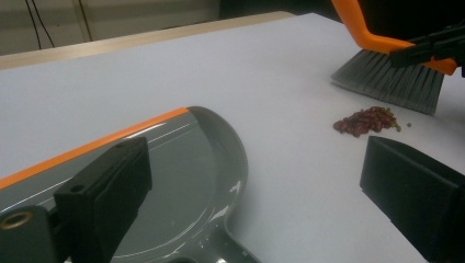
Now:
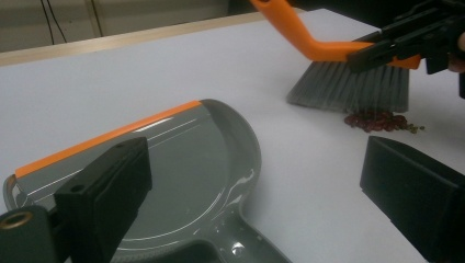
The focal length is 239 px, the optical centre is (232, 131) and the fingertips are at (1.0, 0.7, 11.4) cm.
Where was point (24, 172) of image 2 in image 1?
[10, 182]
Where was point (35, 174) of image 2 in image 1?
[21, 184]
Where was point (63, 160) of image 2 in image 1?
[48, 170]
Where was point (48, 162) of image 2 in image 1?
[33, 172]
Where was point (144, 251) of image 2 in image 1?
out of view
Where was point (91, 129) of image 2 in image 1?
[78, 138]
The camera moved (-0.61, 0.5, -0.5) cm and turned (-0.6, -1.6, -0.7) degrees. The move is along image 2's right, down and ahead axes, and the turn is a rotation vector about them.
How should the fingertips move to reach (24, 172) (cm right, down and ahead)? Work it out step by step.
Same point in image 1: (10, 182)
Lens distortion: small
With the camera's turn undone = (10, 182) rotated by (0.6, 1.6, 0.7) degrees = (22, 176)
Parallax in y = 176 − 172 = 4 px, too small to triangulate
Estimated depth ≈ 18.4 cm
Right of the camera ≈ -16.2 cm
Down from the camera ≈ 3.2 cm
Offset = (right, down, depth) − fingertips = (-16.2, 3.2, 18.4) − (1.0, 0.7, 11.4) = (-17.2, 2.5, 7.0) cm
Between the fingers? no
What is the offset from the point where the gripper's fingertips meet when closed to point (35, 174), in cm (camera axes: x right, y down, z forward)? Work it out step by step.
Same point in image 1: (21, 184)
Lens distortion: small
With the camera's turn undone = (21, 184) rotated by (0.6, 1.6, 0.7) degrees = (32, 178)
Parallax in y = 178 − 174 = 4 px, too small to triangulate
Estimated depth ≈ 18.3 cm
Right of the camera ≈ -15.3 cm
Down from the camera ≈ 3.3 cm
Offset = (right, down, depth) − fingertips = (-15.3, 3.3, 18.3) − (1.0, 0.7, 11.4) = (-16.3, 2.6, 6.9) cm
Between the fingers? no
